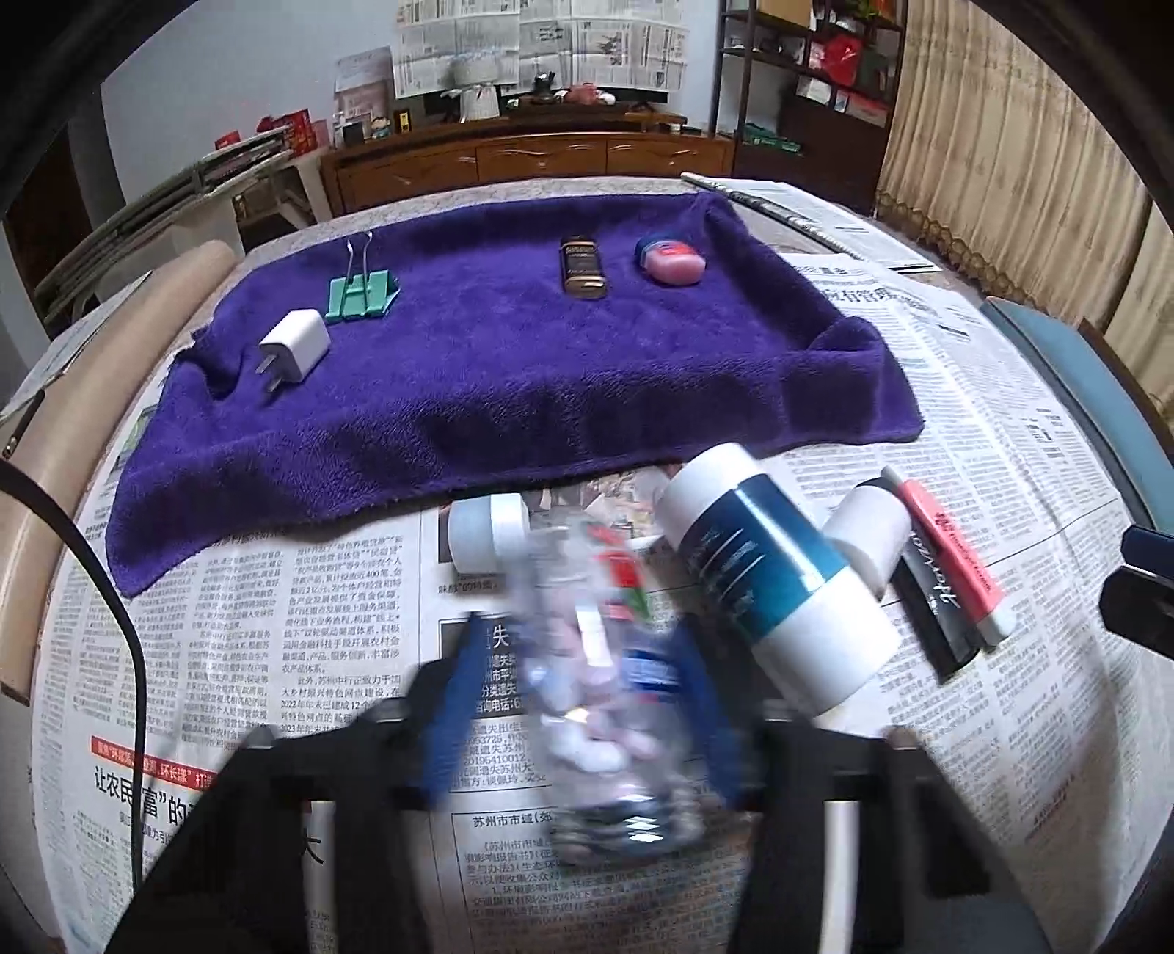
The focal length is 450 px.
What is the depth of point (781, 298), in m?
0.20
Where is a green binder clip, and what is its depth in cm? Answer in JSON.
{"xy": [365, 296], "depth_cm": 21.6}
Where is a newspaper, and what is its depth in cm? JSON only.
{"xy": [291, 630], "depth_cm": 12.3}
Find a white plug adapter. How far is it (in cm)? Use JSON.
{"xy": [295, 346], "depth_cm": 17.5}
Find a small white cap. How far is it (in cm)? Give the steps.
Location: (486, 528)
Edges: (485, 496), (492, 573)
Size in pixels = √((492 - 485)² + (573 - 496)²) = 77 px
Physical size ≈ 2.2 cm
Distance = focal length · physical size / size in pixels = 450 · 2.2 / 77 = 12.9 cm
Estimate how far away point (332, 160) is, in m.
1.25
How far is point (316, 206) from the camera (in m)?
1.34
